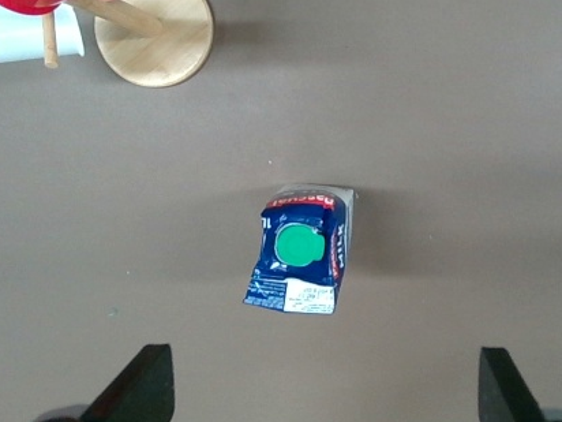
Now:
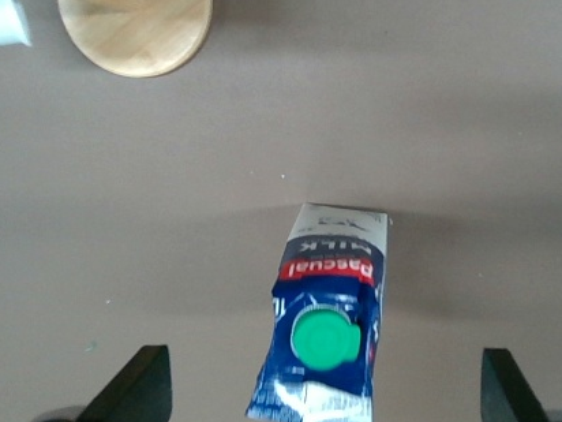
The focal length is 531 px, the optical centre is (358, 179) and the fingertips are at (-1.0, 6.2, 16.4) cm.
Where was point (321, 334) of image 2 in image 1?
[296, 240]
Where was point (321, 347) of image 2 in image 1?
[296, 250]
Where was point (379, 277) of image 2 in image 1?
[343, 218]
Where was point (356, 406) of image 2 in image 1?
[323, 294]
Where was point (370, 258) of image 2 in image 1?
[333, 198]
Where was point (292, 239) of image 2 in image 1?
[276, 194]
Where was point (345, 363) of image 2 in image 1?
[314, 262]
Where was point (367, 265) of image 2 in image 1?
[330, 198]
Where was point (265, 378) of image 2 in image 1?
[257, 273]
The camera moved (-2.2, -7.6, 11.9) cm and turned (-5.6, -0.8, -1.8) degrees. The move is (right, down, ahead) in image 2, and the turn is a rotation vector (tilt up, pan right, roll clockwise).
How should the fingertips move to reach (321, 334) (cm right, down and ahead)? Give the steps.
In image 1: (296, 240)
Lens distortion: small
With the camera's turn undone = (296, 240) rotated by (5.6, 0.8, 1.8) degrees = (303, 186)
Parallax in y = 186 - 334 = -148 px
Pixels from centre = 186 - 179 = 7 px
Depth = (focal length * move down - pixels from centre * move ahead) / parallax = (531 * (-7.6) - 7 * 11.9) / (-148) = (-4035.6 - 83.3) / (-148) = -4118.9 / (-148) = 27.8 cm
Right of the camera = (x - centre x) * depth / focal length = (321 - 358) * 27.8 / 531 = -1.9 cm
Down from the camera = (y - centre y) * depth / focal length = (334 - 179) * 27.8 / 531 = 8.1 cm
Offset = (right, down, depth) - fingertips = (-1.9, 8.1, 27.8) - (-1.0, 6.2, 16.4) = (-0.9, 1.9, 11.4) cm
Is that point where the fingertips would close? no
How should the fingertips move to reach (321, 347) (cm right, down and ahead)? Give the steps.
In image 1: (296, 250)
Lens distortion: small
With the camera's turn undone = (296, 250) rotated by (5.6, 0.8, 1.8) degrees = (303, 196)
Parallax in y = 196 - 347 = -151 px
Pixels from centre = 196 - 179 = 17 px
Depth = (focal length * move down - pixels from centre * move ahead) / parallax = (531 * (-7.6) - 17 * 11.9) / (-151) = (-4035.6 - 202.3) / (-151) = -4237.9 / (-151) = 28.1 cm
Right of the camera = (x - centre x) * depth / focal length = (321 - 358) * 28.1 / 531 = -2.0 cm
Down from the camera = (y - centre y) * depth / focal length = (347 - 179) * 28.1 / 531 = 8.9 cm
Offset = (right, down, depth) - fingertips = (-2.0, 8.9, 28.1) - (-1.0, 6.2, 16.4) = (-1.0, 2.7, 11.7) cm
Is that point where the fingertips would close? no
